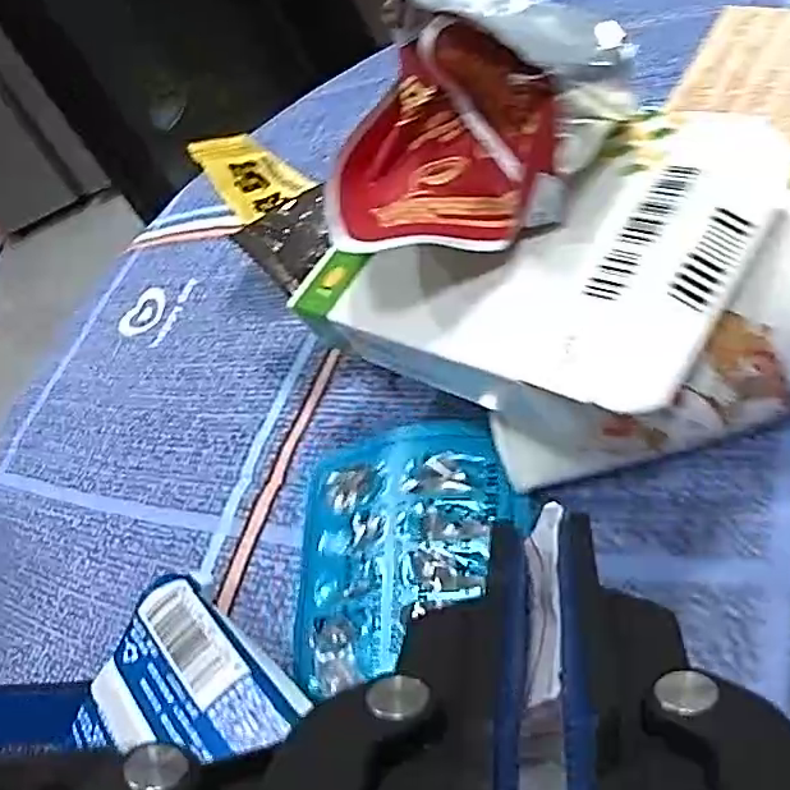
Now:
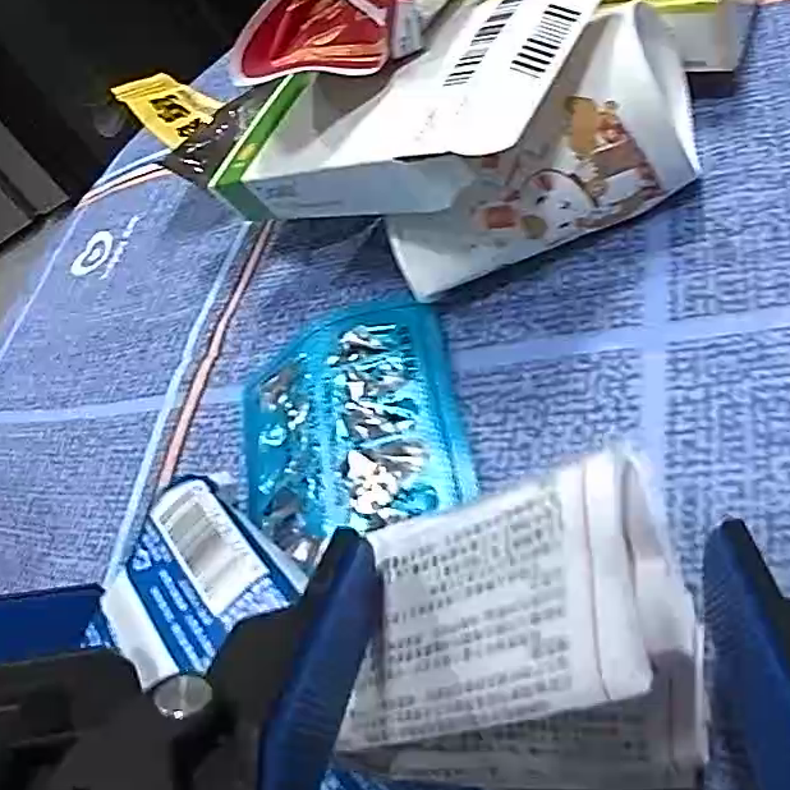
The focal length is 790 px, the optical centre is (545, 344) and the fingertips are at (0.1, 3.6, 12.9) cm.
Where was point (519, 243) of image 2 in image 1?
[638, 453]
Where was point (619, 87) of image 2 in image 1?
[776, 306]
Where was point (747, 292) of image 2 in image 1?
out of view
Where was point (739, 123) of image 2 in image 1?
out of view
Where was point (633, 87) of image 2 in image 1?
out of view
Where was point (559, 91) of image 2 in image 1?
[716, 320]
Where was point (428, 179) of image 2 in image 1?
[557, 405]
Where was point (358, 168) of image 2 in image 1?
[475, 370]
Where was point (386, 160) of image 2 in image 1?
[512, 378]
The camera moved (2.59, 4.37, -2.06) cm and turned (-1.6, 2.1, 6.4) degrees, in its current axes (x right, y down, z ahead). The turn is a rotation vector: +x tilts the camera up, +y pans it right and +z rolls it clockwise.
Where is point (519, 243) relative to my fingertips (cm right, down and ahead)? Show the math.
Match in image 1: (638, 453)
Lens distortion: small
Corrected for the turn = (638, 453) rotated by (1.6, -2.1, -6.4) degrees = (619, 421)
Shift in y = 421 - 243 = 178 px
Pixels from centre = 421 - 344 = 77 px
Depth = (focal length * move down - pixels from centre * move ahead) / shift = (790 * 4.37 - 77 * (-2.06)) / 178 = (3452.3 - (-158.62)) / 178 = 3610.92 / 178 = 20.3 cm
Right of the camera = (x - centre x) * depth / focal length = (519 - 545) * 20.3 / 790 = -0.7 cm
Down from the camera = (y - centre y) * depth / focal length = (243 - 344) * 20.3 / 790 = -2.6 cm
From the fingertips = (right, down, depth) - fingertips = (-0.7, -2.6, 20.3) - (0.1, 3.6, 12.9) = (-0.8, -6.2, 7.4) cm
Between the fingers? no
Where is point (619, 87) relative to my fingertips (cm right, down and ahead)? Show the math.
Match in image 1: (776, 306)
Lens distortion: small
Corrected for the turn = (776, 306) rotated by (1.6, -2.1, -6.4) degrees = (739, 261)
Shift in y = 261 - 87 = 174 px
Pixels from centre = 261 - 344 = -83 px
Depth = (focal length * move down - pixels from centre * move ahead) / shift = (790 * 4.37 - (-83) * (-2.06)) / 174 = (3452.3 - 170.98) / 174 = 3281.32 / 174 = 18.9 cm
Right of the camera ≈ 1.8 cm
Down from the camera ≈ -6.4 cm
From the fingertips = (right, down, depth) - fingertips = (1.8, -6.4, 18.9) - (0.1, 3.6, 12.9) = (1.7, -10.0, 6.0) cm
Between the fingers? no
